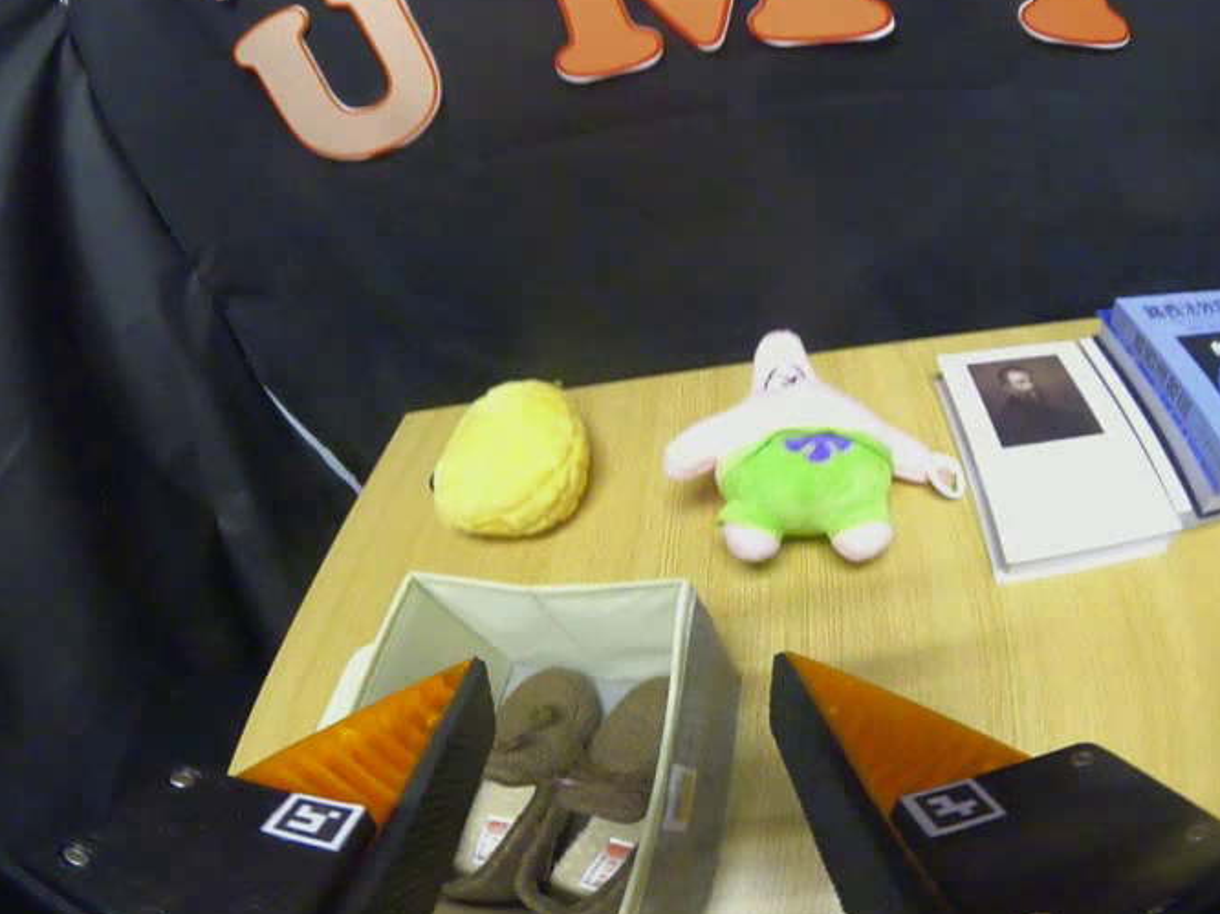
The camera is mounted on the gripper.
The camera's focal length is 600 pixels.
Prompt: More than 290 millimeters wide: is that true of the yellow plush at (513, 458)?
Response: No

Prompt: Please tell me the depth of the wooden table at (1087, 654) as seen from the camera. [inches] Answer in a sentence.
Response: Relative to the camera, the wooden table at (1087, 654) sits at a depth of 12.1 inches.

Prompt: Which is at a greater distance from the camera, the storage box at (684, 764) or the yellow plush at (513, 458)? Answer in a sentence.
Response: Of the storage box at (684, 764) and the yellow plush at (513, 458), the more distant from the viewpoint is the yellow plush.

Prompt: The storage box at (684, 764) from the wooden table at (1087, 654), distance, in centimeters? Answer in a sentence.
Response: The direct distance between the storage box at (684, 764) and the wooden table at (1087, 654) works out to 31.5 centimeters.

